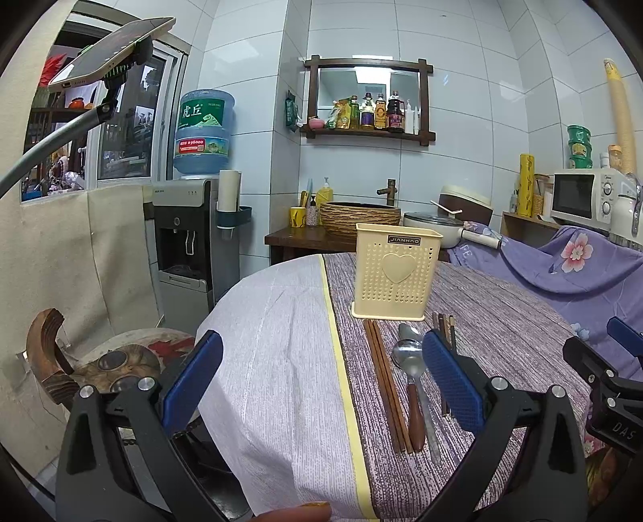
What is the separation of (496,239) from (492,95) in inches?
42.21

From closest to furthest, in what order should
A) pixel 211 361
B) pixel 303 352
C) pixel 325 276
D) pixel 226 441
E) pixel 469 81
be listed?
1. pixel 211 361
2. pixel 226 441
3. pixel 303 352
4. pixel 325 276
5. pixel 469 81

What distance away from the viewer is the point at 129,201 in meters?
0.803

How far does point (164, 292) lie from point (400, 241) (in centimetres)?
111.2

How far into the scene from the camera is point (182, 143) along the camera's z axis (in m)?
0.845

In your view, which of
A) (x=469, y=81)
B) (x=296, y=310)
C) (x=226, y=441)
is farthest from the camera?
(x=469, y=81)

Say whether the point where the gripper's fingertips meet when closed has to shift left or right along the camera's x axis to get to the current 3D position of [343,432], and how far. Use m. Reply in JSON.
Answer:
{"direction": "right", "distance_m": 0.021}

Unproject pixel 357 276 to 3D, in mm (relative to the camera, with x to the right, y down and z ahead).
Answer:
(59, 26, 408)

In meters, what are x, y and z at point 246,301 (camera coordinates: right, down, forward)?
(-0.145, 0.081, 0.461)

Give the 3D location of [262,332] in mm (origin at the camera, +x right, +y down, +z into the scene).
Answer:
(-92, 112, 367)

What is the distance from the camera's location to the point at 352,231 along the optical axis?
1048 mm

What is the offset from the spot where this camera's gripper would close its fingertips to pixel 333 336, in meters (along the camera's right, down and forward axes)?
(0.019, 0.082, 0.235)

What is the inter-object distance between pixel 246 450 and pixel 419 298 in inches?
13.82

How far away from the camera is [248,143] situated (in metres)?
1.049

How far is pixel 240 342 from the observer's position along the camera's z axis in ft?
1.098

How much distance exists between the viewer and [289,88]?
1091mm

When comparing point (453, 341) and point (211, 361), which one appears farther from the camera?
point (453, 341)

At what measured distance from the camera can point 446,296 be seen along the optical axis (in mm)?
521

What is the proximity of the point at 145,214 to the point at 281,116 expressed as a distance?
800mm

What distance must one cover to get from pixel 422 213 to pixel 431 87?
859 mm

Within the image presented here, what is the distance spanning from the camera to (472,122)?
113.0cm

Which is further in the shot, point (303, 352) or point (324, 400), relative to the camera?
point (303, 352)

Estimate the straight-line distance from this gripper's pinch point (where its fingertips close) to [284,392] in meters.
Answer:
0.168

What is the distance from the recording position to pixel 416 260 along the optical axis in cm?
38.3

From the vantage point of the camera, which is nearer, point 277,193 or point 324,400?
point 324,400

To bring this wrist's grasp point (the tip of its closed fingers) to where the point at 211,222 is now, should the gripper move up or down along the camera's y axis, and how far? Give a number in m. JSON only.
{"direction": "up", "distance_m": 0.188}

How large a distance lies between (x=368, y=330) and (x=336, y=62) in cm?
154.0
